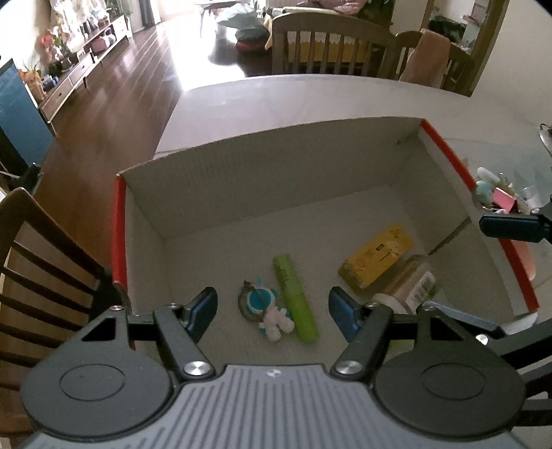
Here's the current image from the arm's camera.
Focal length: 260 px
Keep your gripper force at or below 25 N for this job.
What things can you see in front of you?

An open box holding several small items, a white table and wooden chairs

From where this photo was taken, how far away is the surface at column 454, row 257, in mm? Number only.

215

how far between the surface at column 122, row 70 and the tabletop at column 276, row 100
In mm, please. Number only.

2799

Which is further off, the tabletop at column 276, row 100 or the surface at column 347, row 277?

tabletop at column 276, row 100

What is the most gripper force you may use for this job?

25 N

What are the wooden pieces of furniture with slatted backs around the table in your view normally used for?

Sitting on

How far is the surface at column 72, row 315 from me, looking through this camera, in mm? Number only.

817

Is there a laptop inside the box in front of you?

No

